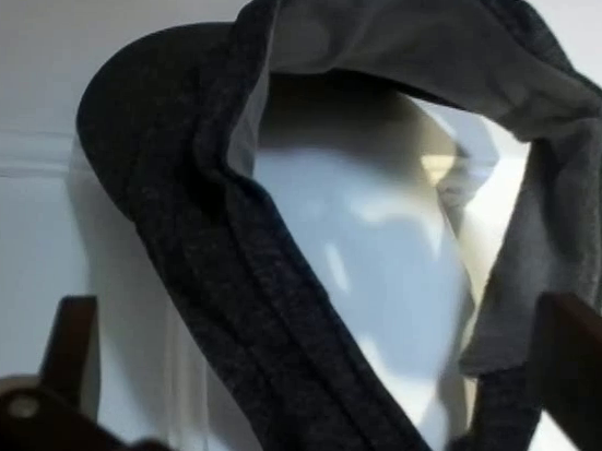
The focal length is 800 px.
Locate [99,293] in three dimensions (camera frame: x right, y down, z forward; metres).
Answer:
(-0.074, 0.025, 0.287)

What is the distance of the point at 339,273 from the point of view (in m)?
0.308

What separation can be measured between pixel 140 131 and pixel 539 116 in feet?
0.472

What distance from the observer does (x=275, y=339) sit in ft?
0.712

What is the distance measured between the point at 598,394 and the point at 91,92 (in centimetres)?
25.6

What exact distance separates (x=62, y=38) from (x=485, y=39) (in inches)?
8.43

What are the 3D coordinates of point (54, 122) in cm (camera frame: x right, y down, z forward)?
(-10.9, -4.6, 34.3)

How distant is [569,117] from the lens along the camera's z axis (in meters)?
0.295

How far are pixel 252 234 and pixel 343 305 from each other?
0.078 meters

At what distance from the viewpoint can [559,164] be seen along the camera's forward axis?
29.5cm

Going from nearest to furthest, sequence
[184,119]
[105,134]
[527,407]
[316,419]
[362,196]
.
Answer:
1. [316,419]
2. [527,407]
3. [184,119]
4. [105,134]
5. [362,196]

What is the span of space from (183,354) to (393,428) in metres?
0.088

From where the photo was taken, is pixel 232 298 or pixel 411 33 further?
pixel 411 33

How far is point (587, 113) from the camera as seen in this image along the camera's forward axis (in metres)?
0.288

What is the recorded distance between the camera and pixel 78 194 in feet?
1.067

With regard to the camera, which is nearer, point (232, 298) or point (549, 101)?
point (232, 298)

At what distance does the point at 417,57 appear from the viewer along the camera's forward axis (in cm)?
33.6

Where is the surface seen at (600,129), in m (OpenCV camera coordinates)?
(0.095, -0.031, 0.282)

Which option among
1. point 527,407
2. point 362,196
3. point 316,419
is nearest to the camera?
point 316,419

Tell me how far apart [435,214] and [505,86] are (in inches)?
2.41

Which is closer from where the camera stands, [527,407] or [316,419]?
[316,419]

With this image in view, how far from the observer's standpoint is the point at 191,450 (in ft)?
0.763

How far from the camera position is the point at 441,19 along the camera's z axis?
12.50 inches
